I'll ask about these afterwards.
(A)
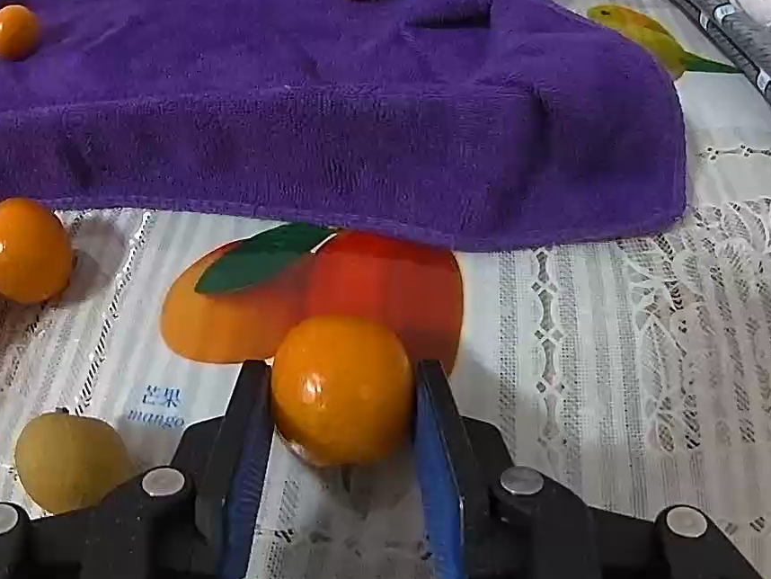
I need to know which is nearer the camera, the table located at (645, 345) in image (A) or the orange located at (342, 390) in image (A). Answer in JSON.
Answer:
{"answer": "orange"}
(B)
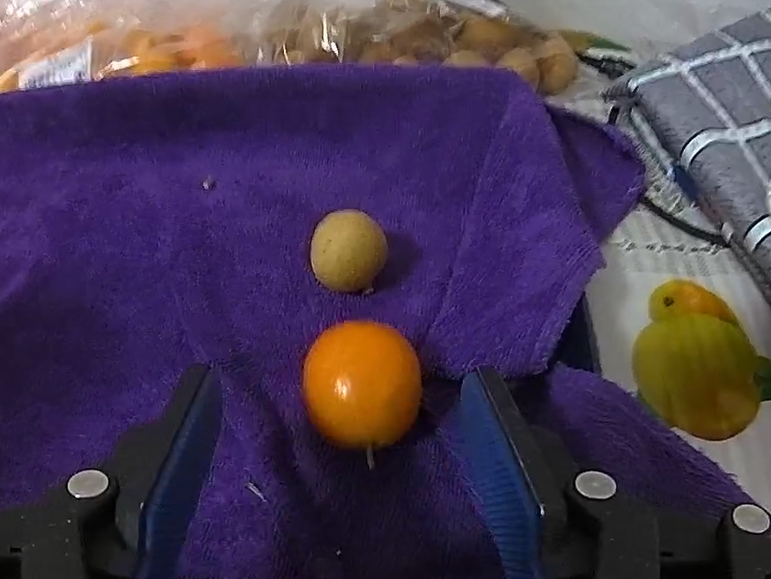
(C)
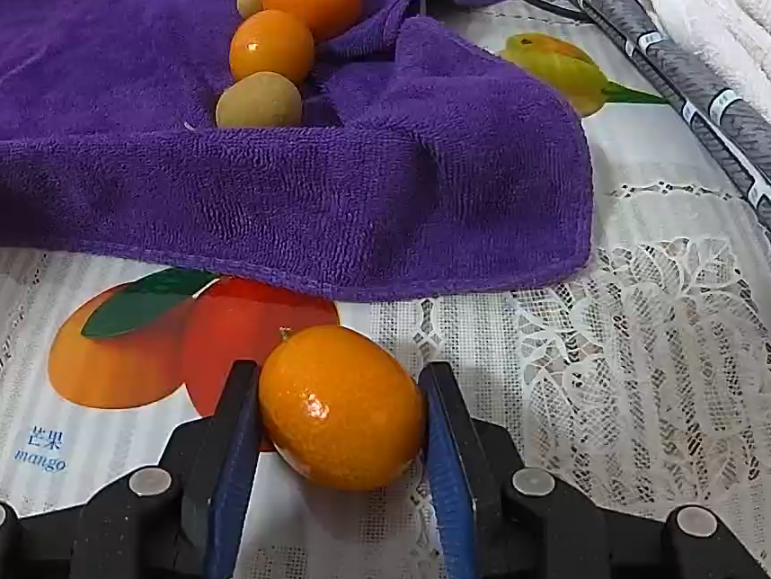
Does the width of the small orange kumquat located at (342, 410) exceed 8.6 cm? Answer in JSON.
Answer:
{"answer": false}
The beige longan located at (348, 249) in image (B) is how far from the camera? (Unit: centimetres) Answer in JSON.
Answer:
{"answer_cm": 16.7}
